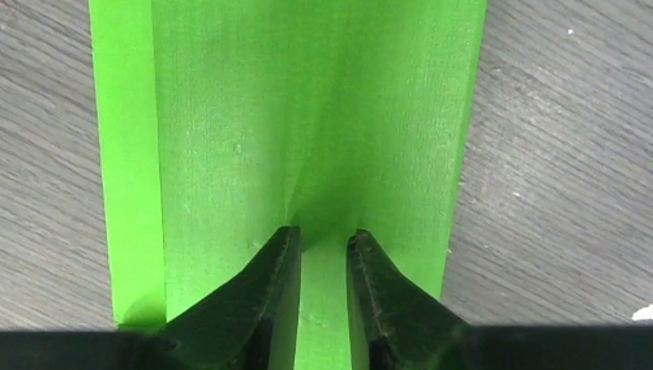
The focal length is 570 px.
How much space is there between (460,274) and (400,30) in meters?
0.087

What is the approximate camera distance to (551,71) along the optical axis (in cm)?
15.5

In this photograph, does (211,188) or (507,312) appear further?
(507,312)

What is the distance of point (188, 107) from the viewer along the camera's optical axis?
0.138 m

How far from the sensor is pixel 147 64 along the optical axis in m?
0.155

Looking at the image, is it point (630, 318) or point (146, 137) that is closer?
point (146, 137)

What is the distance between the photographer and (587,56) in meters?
0.153

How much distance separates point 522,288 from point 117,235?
0.130m

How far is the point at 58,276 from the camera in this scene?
19.3cm

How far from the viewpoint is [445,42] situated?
0.128m

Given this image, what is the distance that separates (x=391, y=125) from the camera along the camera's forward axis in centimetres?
13.6

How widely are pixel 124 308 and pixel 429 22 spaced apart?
13.3 centimetres

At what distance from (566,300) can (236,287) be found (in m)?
0.125

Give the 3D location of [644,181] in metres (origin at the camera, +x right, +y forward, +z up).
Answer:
(0.094, 0.165, 0.001)

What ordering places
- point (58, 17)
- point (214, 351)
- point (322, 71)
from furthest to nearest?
point (58, 17)
point (322, 71)
point (214, 351)

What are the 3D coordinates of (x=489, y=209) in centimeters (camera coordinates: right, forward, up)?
(5.0, 17.2, -0.7)

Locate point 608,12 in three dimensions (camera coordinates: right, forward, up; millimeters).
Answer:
(75, 149, 46)

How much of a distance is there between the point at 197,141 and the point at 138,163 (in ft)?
0.112

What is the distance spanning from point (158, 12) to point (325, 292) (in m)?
0.083

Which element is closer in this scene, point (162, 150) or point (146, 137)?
point (162, 150)

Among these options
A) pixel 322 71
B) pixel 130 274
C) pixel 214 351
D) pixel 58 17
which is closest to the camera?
pixel 214 351

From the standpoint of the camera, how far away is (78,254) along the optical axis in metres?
0.189

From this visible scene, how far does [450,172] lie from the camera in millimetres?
140
